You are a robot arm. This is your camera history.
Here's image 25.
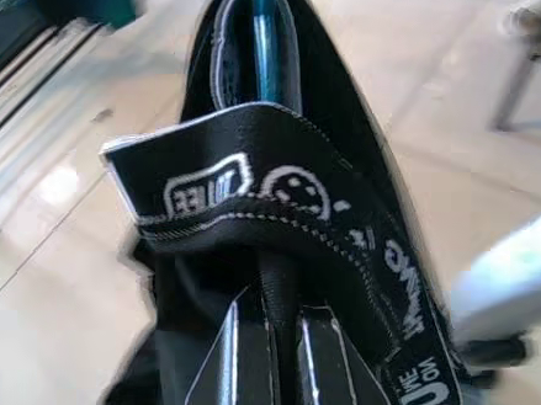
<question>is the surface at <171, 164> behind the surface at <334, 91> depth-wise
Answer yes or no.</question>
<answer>No.</answer>
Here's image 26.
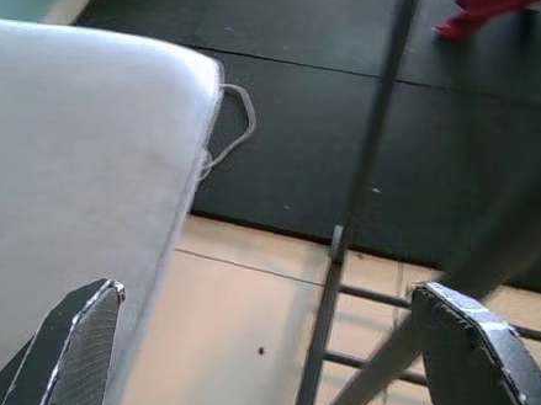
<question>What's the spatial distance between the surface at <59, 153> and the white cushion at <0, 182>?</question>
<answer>About 65mm.</answer>
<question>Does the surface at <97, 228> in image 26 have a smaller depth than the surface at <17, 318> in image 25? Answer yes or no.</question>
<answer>Yes.</answer>
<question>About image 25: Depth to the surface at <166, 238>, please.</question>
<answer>About 110mm.</answer>
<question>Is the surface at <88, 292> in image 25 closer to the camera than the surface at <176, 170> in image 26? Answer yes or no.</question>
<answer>No.</answer>
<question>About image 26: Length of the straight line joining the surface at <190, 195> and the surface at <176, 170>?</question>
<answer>About 30mm.</answer>
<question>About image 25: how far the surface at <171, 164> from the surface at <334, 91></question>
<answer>About 49mm.</answer>
